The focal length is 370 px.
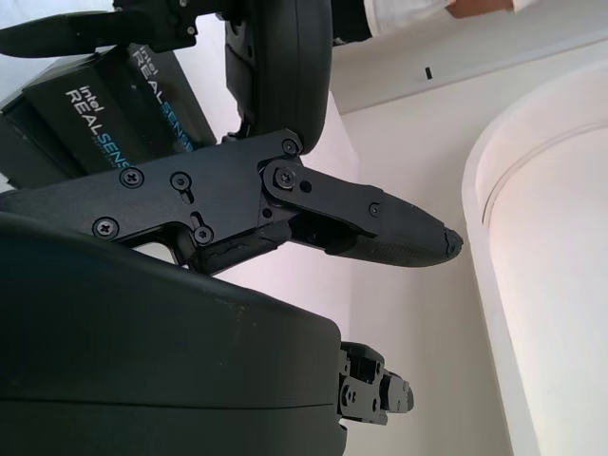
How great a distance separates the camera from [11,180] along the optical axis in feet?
0.677

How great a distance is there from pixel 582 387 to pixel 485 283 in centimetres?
26.9

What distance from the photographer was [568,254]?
0.861 m

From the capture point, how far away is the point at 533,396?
29.69 inches

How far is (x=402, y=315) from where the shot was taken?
0.931 meters

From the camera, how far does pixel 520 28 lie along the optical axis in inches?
51.76

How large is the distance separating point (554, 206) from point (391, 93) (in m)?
0.745

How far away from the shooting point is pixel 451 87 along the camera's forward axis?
1.294 metres

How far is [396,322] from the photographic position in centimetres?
92.5

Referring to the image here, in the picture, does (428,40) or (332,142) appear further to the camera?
(428,40)

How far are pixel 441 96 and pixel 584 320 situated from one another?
33.21 inches

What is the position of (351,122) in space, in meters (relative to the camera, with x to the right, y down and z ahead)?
(0.152, -0.403, 1.411)

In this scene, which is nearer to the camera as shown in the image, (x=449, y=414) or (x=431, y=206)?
(x=449, y=414)

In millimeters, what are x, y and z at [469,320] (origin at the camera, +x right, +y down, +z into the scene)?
(371, 216, 873)

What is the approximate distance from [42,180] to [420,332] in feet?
2.798

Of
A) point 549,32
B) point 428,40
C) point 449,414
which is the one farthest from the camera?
point 428,40

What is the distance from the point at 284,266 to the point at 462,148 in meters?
0.821

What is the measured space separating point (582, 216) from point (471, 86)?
589 millimetres

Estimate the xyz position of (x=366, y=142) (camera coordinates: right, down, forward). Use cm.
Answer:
(19.2, -30.3, 131.8)

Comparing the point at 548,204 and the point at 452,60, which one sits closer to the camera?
the point at 548,204

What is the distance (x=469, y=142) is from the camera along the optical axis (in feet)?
3.732

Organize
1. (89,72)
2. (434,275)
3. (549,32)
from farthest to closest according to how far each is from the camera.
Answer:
(549,32)
(434,275)
(89,72)

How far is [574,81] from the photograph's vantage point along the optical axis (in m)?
0.884
